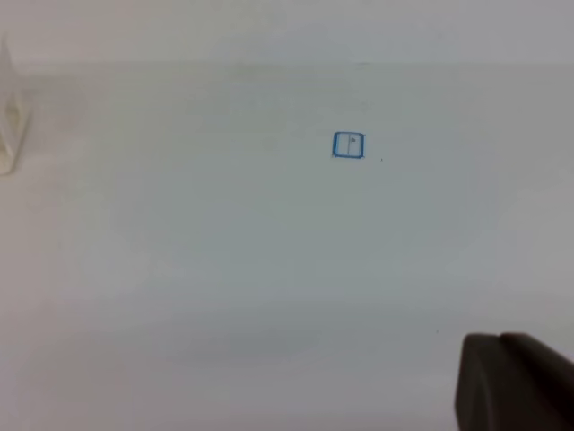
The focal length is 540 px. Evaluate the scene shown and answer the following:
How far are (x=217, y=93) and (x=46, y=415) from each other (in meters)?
0.246

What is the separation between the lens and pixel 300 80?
402 mm

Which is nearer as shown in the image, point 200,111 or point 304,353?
point 304,353

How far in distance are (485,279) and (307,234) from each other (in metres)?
0.096

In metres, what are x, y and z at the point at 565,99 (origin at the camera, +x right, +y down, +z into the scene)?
(0.202, -0.093, 0.386)

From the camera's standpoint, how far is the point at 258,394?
239mm

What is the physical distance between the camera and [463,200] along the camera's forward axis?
1.061 ft

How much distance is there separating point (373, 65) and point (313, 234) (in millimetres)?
175

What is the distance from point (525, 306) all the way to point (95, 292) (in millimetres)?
214

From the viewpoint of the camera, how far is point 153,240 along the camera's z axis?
0.299 metres

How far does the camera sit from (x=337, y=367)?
0.817 ft

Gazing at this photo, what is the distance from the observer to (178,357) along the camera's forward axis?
250 millimetres

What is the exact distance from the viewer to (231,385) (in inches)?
9.52

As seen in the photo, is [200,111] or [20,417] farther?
[200,111]

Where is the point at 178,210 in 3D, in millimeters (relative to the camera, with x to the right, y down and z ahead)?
(-57, -12, 314)

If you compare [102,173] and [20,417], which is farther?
[102,173]

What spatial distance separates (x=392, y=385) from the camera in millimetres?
244

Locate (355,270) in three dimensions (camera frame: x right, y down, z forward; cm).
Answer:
(4.1, 2.1, 28.7)

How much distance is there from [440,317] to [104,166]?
217 millimetres

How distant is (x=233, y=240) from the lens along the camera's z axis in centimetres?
30.0

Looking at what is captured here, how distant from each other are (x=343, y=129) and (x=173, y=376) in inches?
7.92
